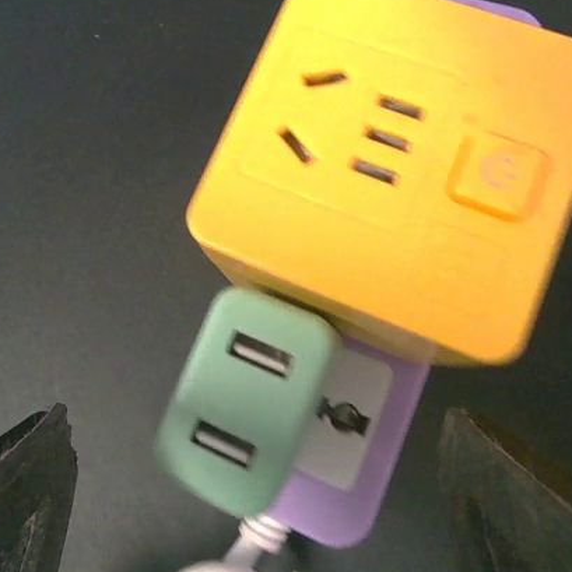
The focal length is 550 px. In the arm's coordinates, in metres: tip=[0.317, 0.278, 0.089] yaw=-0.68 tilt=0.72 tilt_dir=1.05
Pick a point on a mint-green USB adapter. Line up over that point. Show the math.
Mint-green USB adapter: at (244, 395)
Where the gripper would land: (261, 436)
Gap right in the image ≈ -0.003 m
Gap up in the image ≈ 0.007 m
Image right, in the arm's axes = (cos(yaw), sin(yaw)) = (cos(-0.68), sin(-0.68)) = (0.778, -0.629)
Image up, in the arm's axes = (-sin(yaw), cos(yaw)) = (0.629, 0.778)
Move = gap right × image right + gap up × image up = -0.003 × (0.778, -0.629) + 0.007 × (0.629, 0.778) = (0.002, 0.007) m
Target = tip + move = (0.317, 0.278) + (0.002, 0.007) = (0.319, 0.285) m
Length of the move = √(0.002² + 0.007²) = 0.007 m
Lined up already (within 0.02 m)? 0.007 < 0.02, so yes
